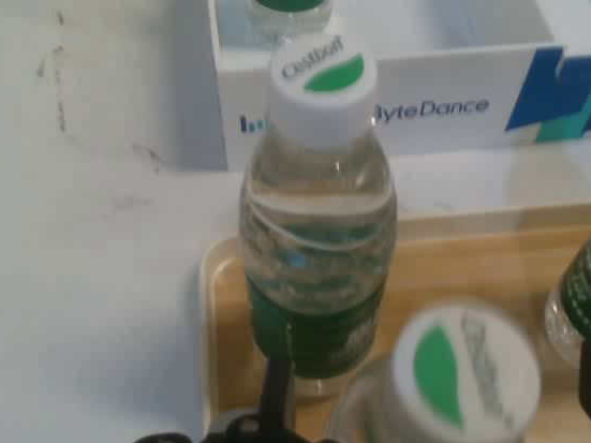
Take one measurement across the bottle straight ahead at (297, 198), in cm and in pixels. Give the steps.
Real size ≈ 5.4 cm
Edges: (240, 198), (396, 198)
Size in pixels = 396 - 240 = 156 px
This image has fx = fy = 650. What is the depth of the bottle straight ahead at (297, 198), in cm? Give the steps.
Depth = focal length × real size / size in pixels = 650 × 5.4 / 156 = 22.5 cm
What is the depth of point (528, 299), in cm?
36.5
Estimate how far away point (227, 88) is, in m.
0.352
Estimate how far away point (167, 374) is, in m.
0.332
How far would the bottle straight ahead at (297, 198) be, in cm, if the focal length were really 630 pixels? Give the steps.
Depth = focal length × real size / size in pixels = 630 × 5.4 / 156 = 21.8 cm
